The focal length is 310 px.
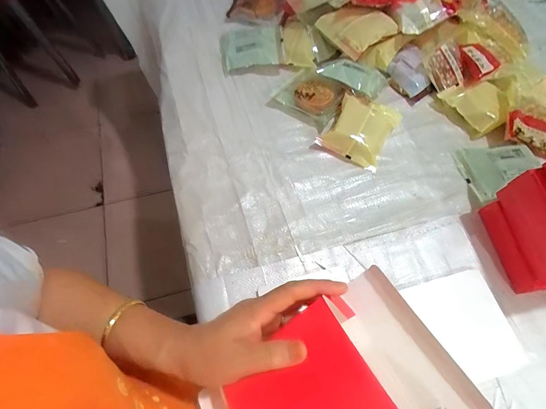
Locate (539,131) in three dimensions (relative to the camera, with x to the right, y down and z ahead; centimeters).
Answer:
(42.7, -11.7, 49.8)

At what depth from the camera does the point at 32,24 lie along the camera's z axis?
128.9cm

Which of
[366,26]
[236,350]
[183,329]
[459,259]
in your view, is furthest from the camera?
[366,26]

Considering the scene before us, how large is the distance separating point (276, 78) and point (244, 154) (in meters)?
0.192

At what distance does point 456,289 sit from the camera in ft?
1.420

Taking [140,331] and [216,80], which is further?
[216,80]

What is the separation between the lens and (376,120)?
0.523m

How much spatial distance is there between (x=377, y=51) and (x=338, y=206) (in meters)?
0.298

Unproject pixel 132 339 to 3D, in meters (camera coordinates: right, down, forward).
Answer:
(-0.133, 0.128, 0.294)

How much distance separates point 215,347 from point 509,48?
2.266 feet

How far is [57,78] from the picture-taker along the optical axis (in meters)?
1.497

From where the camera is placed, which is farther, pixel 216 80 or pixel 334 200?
pixel 216 80

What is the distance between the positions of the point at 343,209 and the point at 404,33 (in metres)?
0.338

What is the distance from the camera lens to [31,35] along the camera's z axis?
4.348 feet

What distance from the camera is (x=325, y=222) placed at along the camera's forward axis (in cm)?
48.6

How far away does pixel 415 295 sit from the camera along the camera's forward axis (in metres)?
0.432

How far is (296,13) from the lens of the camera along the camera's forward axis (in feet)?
1.989

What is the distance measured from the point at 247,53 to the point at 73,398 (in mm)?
580

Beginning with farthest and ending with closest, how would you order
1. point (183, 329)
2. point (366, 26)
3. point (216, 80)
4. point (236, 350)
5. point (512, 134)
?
point (216, 80), point (366, 26), point (512, 134), point (183, 329), point (236, 350)

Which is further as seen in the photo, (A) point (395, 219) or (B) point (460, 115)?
(B) point (460, 115)

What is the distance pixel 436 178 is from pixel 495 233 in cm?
11.6

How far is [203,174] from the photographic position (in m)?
0.517

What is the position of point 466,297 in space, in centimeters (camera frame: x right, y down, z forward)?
(26.5, 12.8, 42.7)
